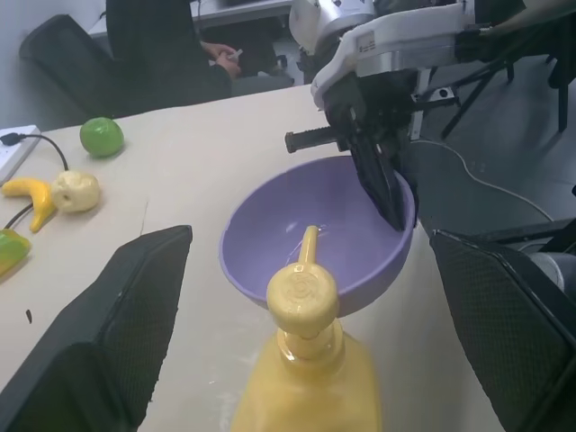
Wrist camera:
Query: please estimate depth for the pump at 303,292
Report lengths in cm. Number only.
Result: 14.4
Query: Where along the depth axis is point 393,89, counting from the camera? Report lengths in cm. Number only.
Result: 23.2
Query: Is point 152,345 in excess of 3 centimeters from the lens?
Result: yes
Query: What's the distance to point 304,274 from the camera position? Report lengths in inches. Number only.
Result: 5.9
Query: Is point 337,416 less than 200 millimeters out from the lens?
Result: yes
